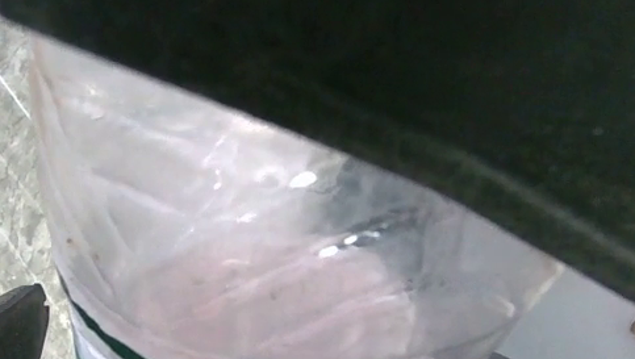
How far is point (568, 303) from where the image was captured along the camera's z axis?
69.9 cm

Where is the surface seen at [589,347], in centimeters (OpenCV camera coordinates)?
(30.8, 19.5, 68.7)

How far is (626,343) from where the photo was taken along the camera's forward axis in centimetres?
72.3

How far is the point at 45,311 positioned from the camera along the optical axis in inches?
5.36

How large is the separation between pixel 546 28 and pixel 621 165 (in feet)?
0.04

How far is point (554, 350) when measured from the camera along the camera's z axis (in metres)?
0.66

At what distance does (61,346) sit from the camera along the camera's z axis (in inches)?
15.56

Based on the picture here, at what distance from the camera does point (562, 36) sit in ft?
0.11

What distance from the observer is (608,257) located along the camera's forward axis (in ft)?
0.14

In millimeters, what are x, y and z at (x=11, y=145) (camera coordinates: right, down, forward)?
(-251, -30, 438)

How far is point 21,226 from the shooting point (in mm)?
416

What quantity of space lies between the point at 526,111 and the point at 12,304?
11.8 cm

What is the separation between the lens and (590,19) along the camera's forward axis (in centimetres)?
3.3

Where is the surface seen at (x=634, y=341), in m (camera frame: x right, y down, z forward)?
(0.378, 0.197, 0.731)
